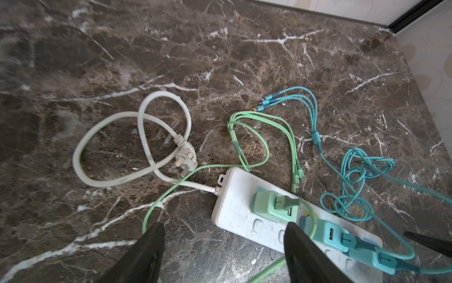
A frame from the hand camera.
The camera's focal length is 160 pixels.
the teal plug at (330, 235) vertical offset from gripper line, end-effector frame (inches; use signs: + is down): 4.1
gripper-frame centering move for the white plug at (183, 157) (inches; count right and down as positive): [-2.2, 1.1]
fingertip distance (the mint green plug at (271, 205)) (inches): 4.3
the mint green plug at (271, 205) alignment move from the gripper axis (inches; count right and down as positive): [2.2, 2.3]
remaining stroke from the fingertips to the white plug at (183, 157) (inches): 4.8
